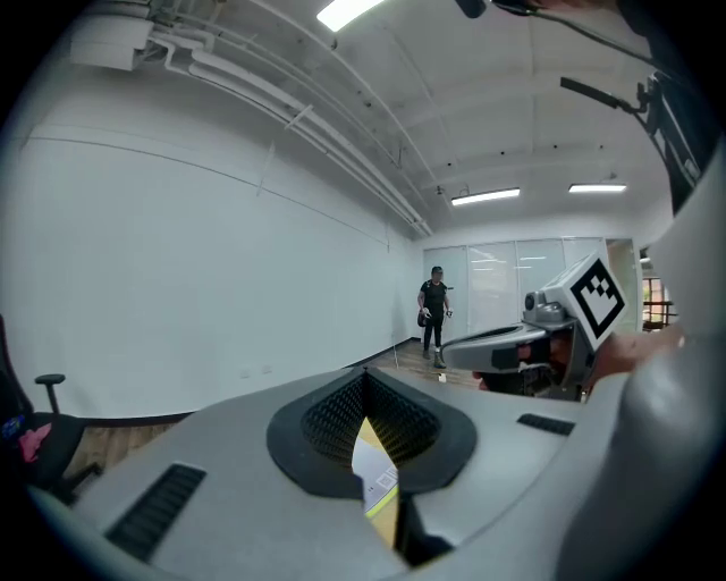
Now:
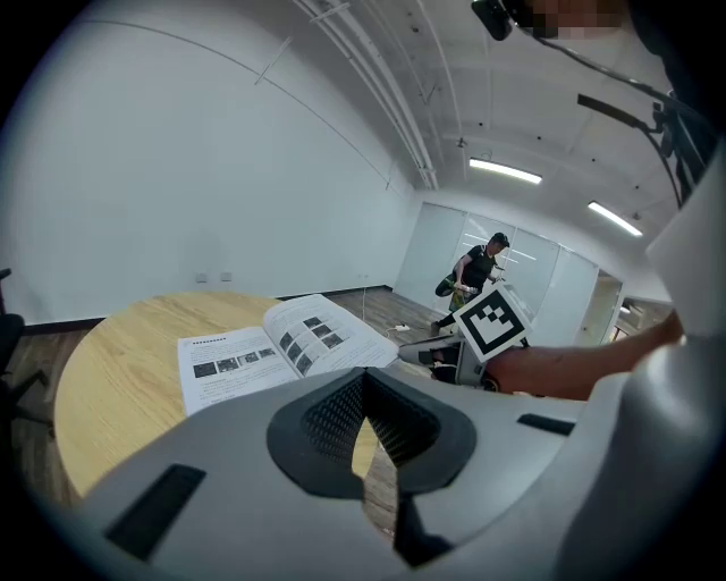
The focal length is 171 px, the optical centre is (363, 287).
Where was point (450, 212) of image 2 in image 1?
[451, 251]
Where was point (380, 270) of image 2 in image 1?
[401, 324]
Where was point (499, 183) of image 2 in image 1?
[484, 207]
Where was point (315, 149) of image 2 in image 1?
[320, 239]
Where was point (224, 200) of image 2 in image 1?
[254, 302]
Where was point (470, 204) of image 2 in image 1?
[466, 237]
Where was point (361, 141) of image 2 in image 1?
[355, 219]
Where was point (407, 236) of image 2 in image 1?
[419, 285]
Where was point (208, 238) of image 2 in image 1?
[246, 338]
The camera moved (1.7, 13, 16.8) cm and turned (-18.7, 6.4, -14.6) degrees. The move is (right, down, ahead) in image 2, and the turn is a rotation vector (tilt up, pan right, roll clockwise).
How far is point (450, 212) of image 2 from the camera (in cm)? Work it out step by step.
In image 1: (451, 251)
Lens distortion: too large to triangulate
Estimated depth ≈ 350.4 cm
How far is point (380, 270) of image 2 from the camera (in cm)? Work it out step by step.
In image 1: (401, 324)
Lens distortion: small
With the camera's turn undone = (401, 324) rotated by (18.7, -6.4, 14.6) degrees = (378, 274)
Shift in y = 274 − 270 = 4 px, too small to triangulate
Estimated depth ≈ 383.9 cm
